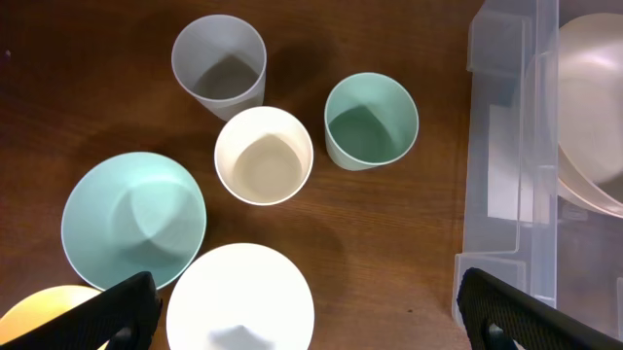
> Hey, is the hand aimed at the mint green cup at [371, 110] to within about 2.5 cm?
No
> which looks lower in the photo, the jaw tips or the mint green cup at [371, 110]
The jaw tips
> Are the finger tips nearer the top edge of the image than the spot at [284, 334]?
Yes
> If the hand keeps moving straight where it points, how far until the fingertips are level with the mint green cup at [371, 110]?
9.4 in
